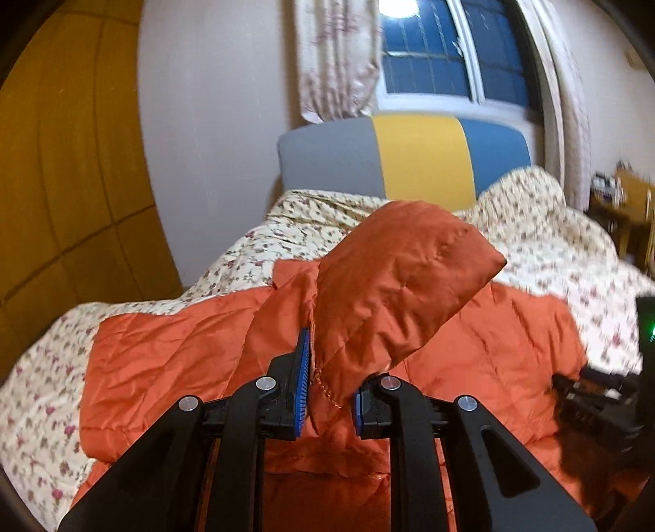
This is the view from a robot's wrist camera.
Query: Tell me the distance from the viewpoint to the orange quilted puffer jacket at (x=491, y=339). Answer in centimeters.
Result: Approx. 20.6 cm.
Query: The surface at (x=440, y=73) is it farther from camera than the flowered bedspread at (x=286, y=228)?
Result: Yep.
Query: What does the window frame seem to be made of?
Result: It seems to be made of white-painted metal or plastic.
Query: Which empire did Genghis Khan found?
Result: The Mongol Empire
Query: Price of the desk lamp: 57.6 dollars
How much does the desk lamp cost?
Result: 57.6 dollars
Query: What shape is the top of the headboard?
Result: It curves in a gentle arch.
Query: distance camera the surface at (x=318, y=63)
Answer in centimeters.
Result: Approx. 81.5 cm.
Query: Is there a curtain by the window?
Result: Yes, there is.
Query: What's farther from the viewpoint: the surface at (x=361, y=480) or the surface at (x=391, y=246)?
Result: The surface at (x=361, y=480).
